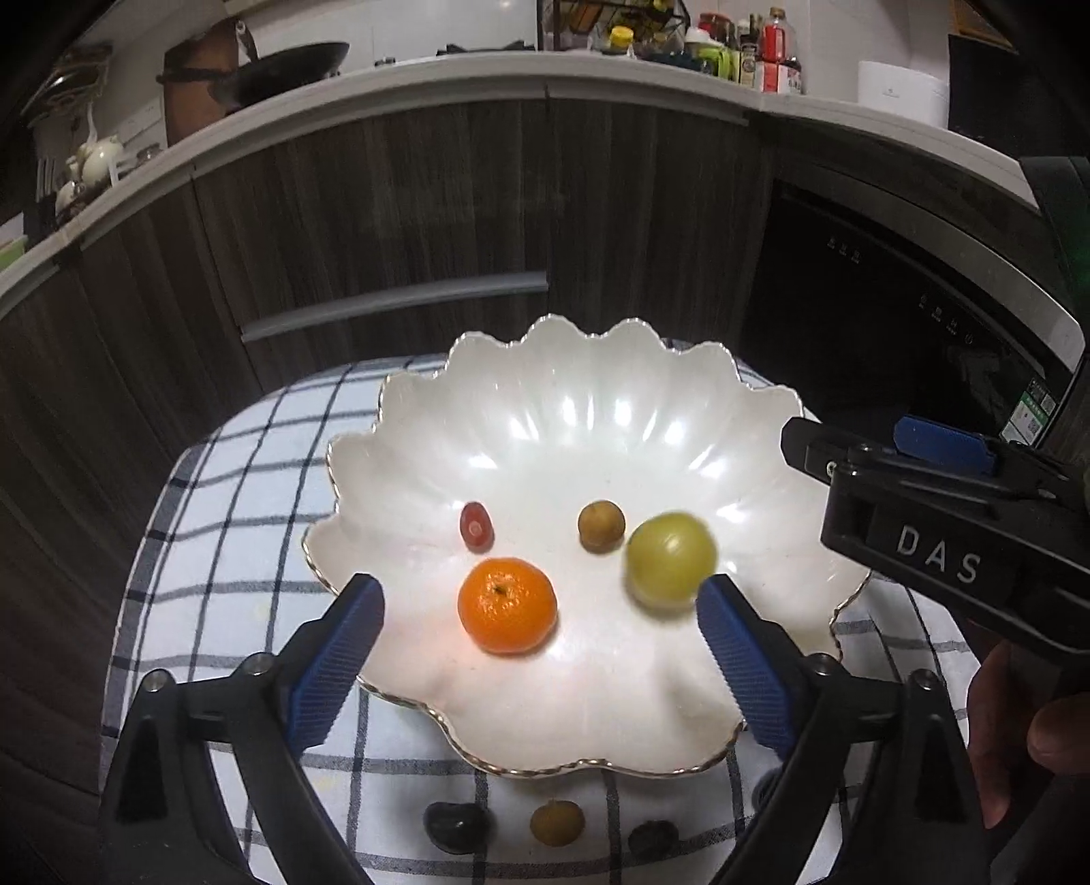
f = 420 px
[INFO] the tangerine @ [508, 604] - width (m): 0.046
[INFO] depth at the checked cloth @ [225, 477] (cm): 27.7
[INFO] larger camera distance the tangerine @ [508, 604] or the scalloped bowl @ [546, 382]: scalloped bowl
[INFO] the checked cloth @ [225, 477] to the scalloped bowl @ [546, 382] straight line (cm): 27.4
